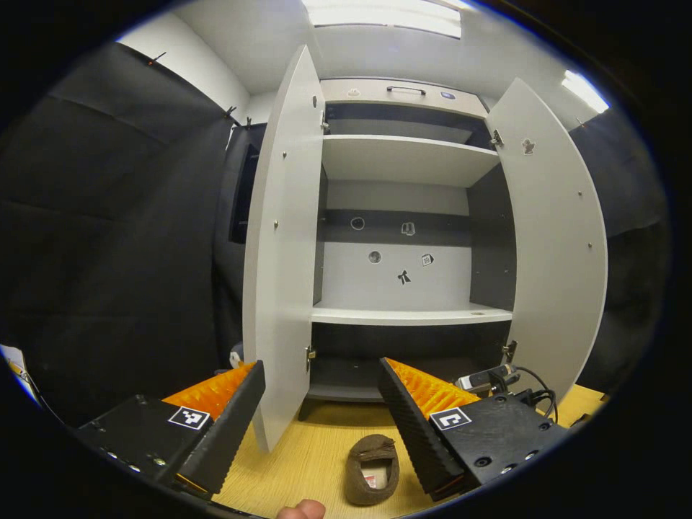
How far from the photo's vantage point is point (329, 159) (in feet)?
1.845

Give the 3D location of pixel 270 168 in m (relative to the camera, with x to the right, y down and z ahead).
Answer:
(-0.070, -0.099, 0.195)

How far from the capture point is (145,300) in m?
0.512

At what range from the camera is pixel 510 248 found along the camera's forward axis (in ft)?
1.358

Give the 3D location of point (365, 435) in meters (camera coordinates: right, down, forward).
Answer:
(0.049, 0.397, 0.330)

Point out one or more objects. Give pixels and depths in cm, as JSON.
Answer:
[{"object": "cabinet", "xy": [410, 158], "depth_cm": 52.8}]

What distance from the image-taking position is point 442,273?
26.81 inches

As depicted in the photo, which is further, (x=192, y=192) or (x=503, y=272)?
(x=192, y=192)

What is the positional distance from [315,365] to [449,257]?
0.530m

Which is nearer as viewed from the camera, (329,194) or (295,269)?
(295,269)

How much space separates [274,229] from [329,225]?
481 millimetres

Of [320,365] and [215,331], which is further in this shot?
[215,331]

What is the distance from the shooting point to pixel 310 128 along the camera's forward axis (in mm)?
344

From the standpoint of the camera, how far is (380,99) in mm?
471

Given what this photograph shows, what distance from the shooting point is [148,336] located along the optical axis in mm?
498

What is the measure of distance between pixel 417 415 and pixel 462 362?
56.6 centimetres

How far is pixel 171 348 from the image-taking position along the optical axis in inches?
23.01

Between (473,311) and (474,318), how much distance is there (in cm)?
9.7
